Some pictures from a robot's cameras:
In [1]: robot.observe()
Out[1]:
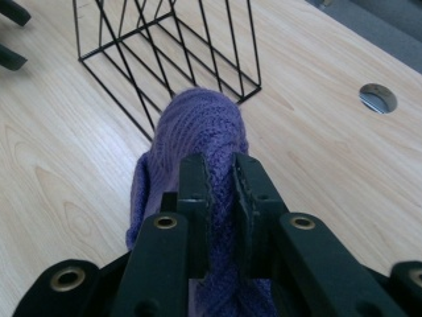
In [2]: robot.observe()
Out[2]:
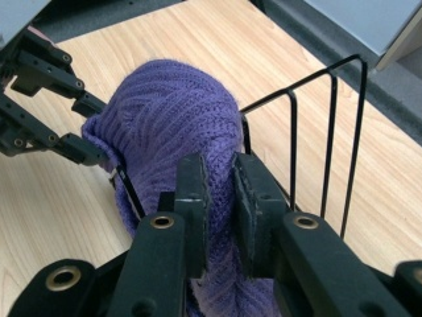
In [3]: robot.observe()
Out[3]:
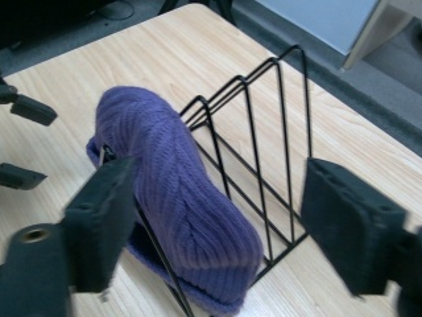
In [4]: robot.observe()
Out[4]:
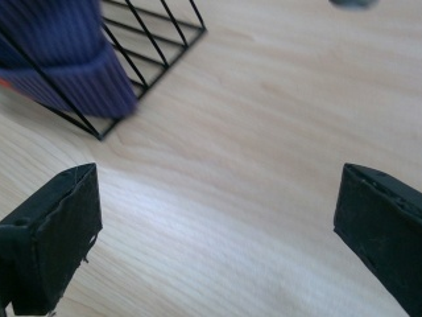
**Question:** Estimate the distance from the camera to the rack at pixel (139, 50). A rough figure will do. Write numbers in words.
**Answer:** twenty-nine centimetres

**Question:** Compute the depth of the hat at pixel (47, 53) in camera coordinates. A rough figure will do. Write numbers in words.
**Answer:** nineteen centimetres

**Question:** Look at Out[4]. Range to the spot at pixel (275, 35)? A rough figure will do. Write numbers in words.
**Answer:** twenty-eight centimetres

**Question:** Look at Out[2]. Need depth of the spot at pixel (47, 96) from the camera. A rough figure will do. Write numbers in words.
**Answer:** thirty-six centimetres

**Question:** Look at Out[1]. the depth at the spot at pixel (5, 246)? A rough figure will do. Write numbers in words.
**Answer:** twenty-six centimetres

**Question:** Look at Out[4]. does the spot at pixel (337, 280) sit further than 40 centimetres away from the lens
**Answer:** nope

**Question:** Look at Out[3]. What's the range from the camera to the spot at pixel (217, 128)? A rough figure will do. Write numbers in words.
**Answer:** thirty-nine centimetres

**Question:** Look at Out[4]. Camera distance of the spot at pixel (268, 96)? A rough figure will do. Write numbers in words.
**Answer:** twenty-four centimetres

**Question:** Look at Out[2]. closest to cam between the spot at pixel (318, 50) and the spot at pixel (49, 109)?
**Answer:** the spot at pixel (49, 109)

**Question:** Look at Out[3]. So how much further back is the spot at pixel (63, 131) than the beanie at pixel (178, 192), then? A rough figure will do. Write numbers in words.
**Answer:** twenty-one centimetres

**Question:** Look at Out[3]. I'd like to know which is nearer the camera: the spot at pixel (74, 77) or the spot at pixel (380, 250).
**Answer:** the spot at pixel (380, 250)

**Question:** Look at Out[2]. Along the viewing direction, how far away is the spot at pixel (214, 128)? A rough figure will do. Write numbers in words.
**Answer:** twelve centimetres

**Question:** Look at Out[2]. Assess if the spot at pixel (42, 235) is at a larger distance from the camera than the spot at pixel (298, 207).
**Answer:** nope

